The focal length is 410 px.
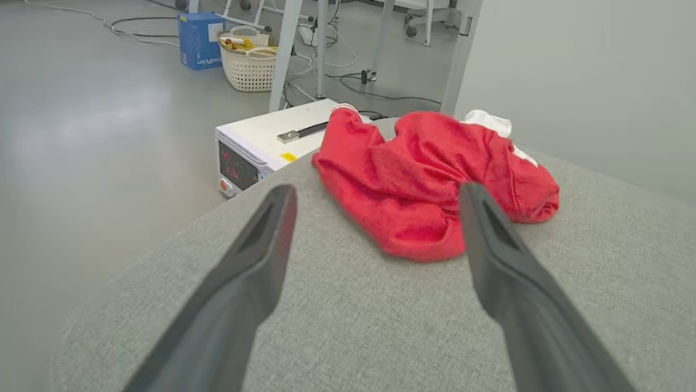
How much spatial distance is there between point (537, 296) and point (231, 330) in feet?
0.175

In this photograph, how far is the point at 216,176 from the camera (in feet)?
3.364

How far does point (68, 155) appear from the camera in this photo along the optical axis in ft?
3.428

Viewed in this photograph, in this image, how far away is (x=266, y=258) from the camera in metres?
0.081

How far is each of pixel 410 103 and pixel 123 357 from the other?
4.768 feet

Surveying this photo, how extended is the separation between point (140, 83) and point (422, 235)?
1.496 metres

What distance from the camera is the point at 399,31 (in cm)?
252.6

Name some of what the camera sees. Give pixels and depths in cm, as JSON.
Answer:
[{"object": "garment", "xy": [412, 181], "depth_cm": 31.8}, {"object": "basket", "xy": [247, 63], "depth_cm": 138.2}]

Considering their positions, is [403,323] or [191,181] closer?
[403,323]

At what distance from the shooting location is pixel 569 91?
66.0cm

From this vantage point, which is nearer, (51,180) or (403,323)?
(403,323)

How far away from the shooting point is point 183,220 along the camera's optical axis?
0.878 metres

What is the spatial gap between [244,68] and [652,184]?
48.26 inches

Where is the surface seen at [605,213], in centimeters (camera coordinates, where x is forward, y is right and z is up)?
(38.0, 24.8, -1.7)

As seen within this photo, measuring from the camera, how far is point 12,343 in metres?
0.623

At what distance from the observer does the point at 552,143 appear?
71.6 centimetres

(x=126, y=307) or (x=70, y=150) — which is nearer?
(x=126, y=307)

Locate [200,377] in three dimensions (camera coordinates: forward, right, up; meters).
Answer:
(0.064, -0.023, -0.028)
